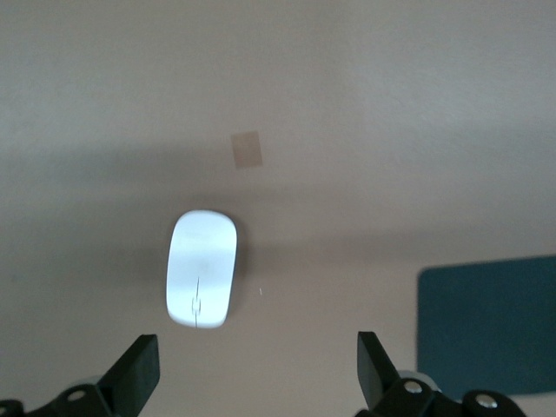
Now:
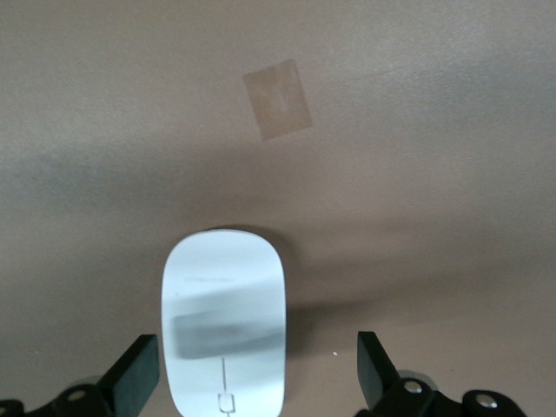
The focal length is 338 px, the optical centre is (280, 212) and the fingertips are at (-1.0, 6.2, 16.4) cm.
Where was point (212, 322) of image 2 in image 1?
[195, 260]
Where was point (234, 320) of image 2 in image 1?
[207, 261]
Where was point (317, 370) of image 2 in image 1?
[249, 301]
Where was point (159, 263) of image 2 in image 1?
[170, 224]
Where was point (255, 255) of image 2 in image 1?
[224, 230]
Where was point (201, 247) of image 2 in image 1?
[195, 219]
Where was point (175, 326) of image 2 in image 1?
[177, 258]
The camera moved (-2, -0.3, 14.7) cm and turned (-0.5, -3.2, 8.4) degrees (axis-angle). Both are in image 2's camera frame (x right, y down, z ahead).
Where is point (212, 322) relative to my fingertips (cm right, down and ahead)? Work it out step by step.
In image 1: (195, 260)
Lens distortion: small
Corrected for the turn = (195, 260) rotated by (0.5, 3.2, -8.4) degrees = (222, 267)
Parallax in y = 267 - 322 = -55 px
Pixels from centre = 267 - 212 = 55 px
Depth = (focal length * move down - pixels from centre * move ahead) / parallax = (338 * (-0.3) - 55 * 14.7) / (-55) = (-101.4 - 808.5) / (-55) = -909.9 / (-55) = 16.5 cm
Right of the camera = (x - centre x) * depth / focal length = (212 - 280) * 16.5 / 338 = -3.3 cm
Down from the camera = (y - centre y) * depth / focal length = (322 - 212) * 16.5 / 338 = 5.4 cm
Offset = (right, down, depth) - fingertips = (-3.3, 5.4, 16.5) - (-1.0, 6.2, 16.4) = (-2.3, -0.8, 0.1) cm
Between the fingers? maybe
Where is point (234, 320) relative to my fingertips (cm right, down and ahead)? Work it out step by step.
In image 1: (207, 261)
Lens distortion: small
Corrected for the turn = (207, 261) rotated by (0.5, 3.2, -8.4) degrees = (234, 266)
Parallax in y = 266 - 320 = -54 px
Pixels from centre = 266 - 212 = 54 px
Depth = (focal length * move down - pixels from centre * move ahead) / parallax = (338 * (-0.3) - 54 * 14.7) / (-54) = (-101.4 - 793.8) / (-54) = -895.2 / (-54) = 16.6 cm
Right of the camera = (x - centre x) * depth / focal length = (234 - 280) * 16.6 / 338 = -2.3 cm
Down from the camera = (y - centre y) * depth / focal length = (320 - 212) * 16.6 / 338 = 5.3 cm
Offset = (right, down, depth) - fingertips = (-2.3, 5.3, 16.6) - (-1.0, 6.2, 16.4) = (-1.3, -0.9, 0.2) cm
Between the fingers? yes
